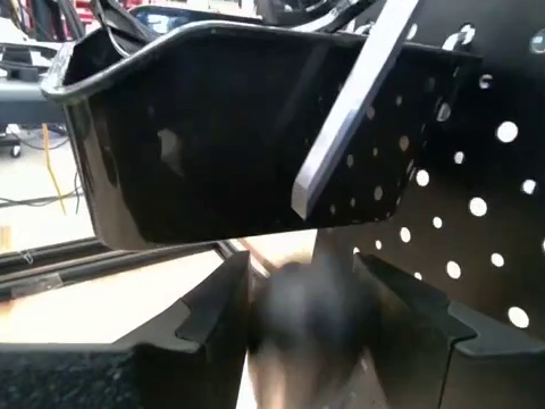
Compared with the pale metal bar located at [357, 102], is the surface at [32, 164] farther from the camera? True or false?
true

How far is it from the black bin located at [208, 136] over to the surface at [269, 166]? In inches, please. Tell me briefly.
Around 0.7 inches.

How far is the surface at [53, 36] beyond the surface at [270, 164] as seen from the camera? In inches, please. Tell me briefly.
It's 36.0 inches farther away.

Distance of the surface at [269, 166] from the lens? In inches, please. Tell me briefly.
The camera is 3.6 inches from the surface at [269, 166].

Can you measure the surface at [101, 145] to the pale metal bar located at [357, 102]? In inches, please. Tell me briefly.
About 2.1 inches apart.

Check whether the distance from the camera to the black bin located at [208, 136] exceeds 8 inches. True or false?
false

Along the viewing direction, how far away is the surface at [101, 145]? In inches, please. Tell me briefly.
Maybe 2.9 inches.

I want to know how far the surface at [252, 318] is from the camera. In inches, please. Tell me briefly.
3.7 inches.

